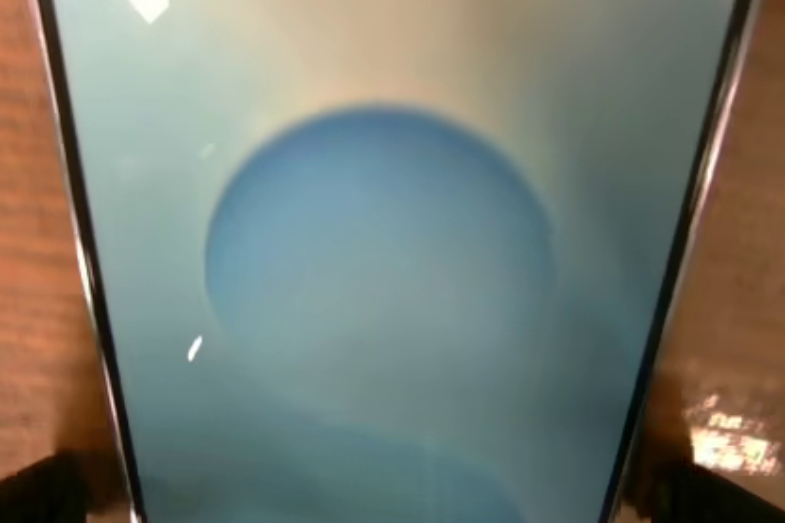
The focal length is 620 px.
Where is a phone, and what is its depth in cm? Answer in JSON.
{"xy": [389, 121], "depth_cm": 7.0}
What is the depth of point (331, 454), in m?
0.090
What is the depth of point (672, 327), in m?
0.082
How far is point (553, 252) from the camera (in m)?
0.076
